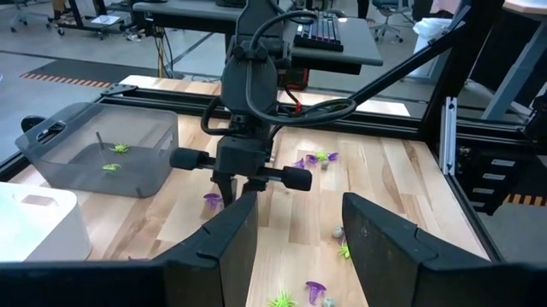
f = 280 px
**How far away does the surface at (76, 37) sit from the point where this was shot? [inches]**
Depth: 144.5 inches.

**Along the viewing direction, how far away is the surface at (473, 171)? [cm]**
Roughly 61.1 centimetres.

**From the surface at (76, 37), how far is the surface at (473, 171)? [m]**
approx 4.660 metres

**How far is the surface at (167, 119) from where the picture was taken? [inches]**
That's 19.6 inches.

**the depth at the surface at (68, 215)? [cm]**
Estimated at 29.3 centimetres.

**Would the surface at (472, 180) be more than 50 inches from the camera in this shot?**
no

